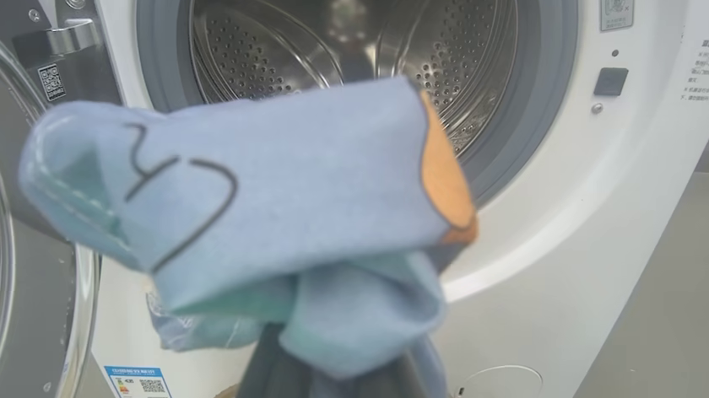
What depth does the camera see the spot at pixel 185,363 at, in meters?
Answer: 0.464 m
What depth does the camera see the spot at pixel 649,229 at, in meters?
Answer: 0.385 m
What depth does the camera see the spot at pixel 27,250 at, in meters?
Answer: 0.243 m
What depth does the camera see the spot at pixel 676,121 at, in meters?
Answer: 0.325 m
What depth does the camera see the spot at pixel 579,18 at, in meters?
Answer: 0.299 m
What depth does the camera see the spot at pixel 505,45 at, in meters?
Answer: 0.343 m
